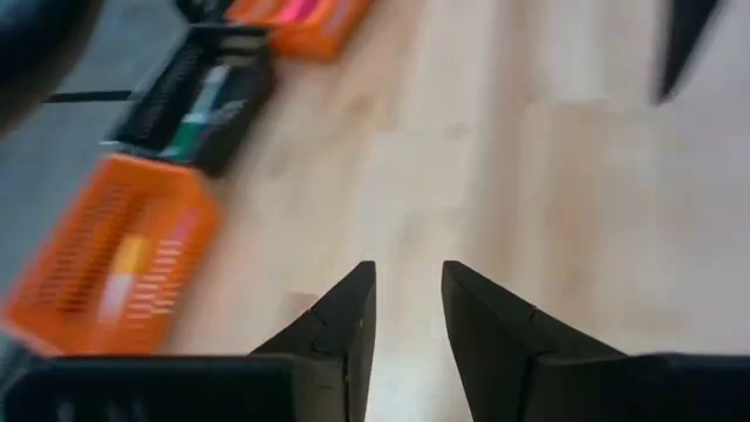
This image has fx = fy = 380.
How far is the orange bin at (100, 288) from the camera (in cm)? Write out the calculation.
Physical size ≈ 12.0 cm
Edges: (58, 224), (178, 302)
Size in the image = √((178 − 58)² + (302 − 224)²) = 143 px
Distance = focal length × physical size ÷ size in the image = 380 × 12.0 ÷ 143 = 31.9 cm
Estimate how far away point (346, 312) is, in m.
0.073
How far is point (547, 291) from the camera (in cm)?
23.7
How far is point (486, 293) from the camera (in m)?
0.083
